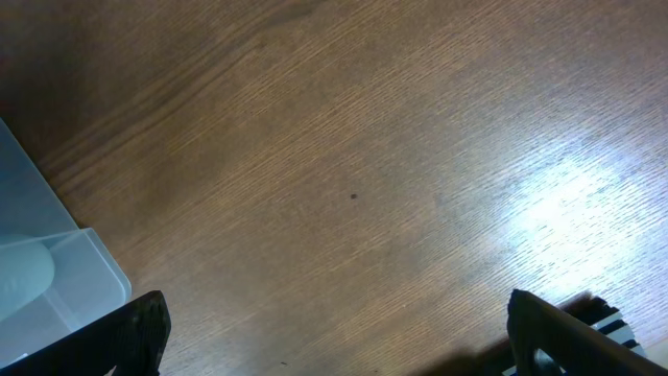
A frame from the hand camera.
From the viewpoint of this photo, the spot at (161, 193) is 28.5 centimetres away.
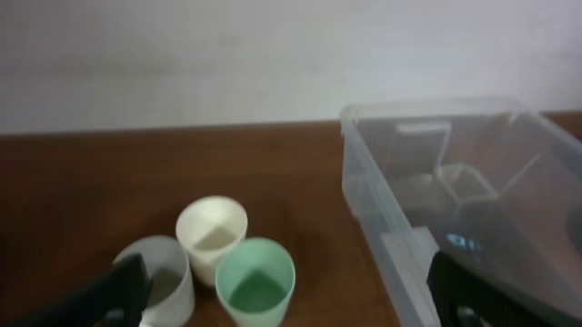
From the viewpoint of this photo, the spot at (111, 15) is 46.5 centimetres away.
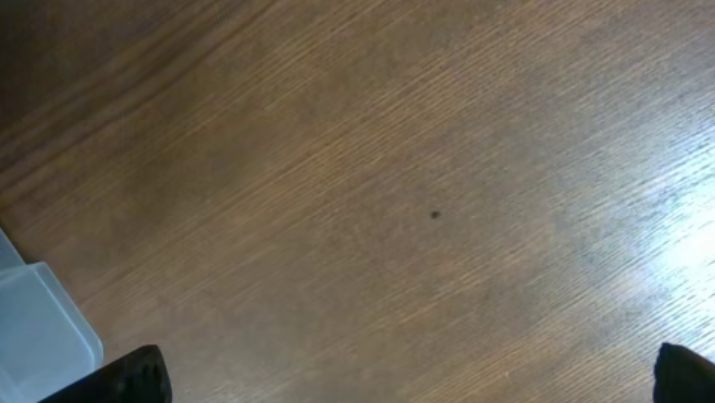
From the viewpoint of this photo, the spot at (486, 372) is 27.9 centimetres away.
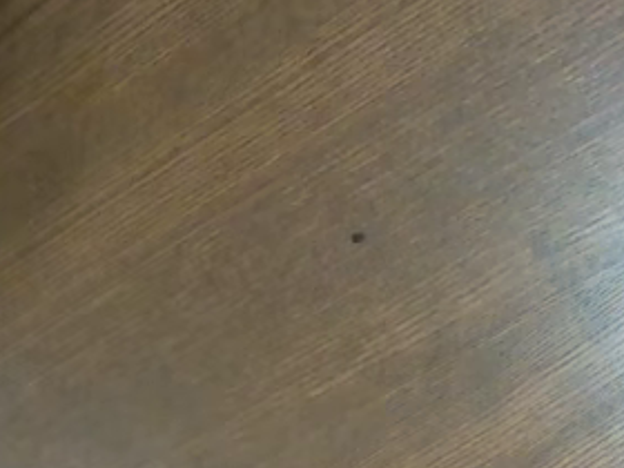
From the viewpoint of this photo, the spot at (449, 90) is 26.7 centimetres away.
